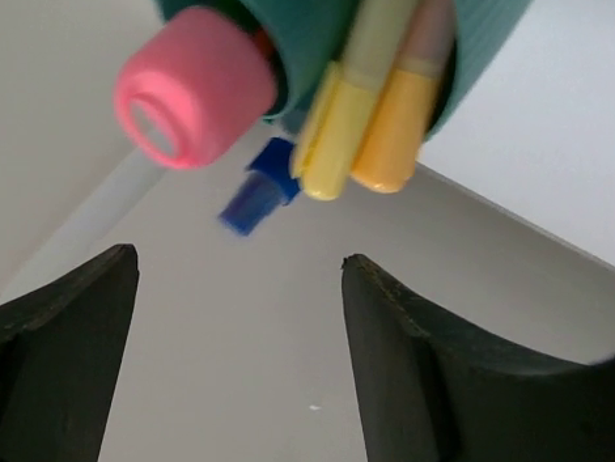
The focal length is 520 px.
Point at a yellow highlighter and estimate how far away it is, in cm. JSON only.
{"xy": [352, 83], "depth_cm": 16.2}
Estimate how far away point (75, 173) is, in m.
0.407
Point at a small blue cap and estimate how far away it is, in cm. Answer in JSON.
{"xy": [267, 187], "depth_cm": 19.0}
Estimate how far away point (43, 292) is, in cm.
10.6
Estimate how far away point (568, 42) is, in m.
0.220
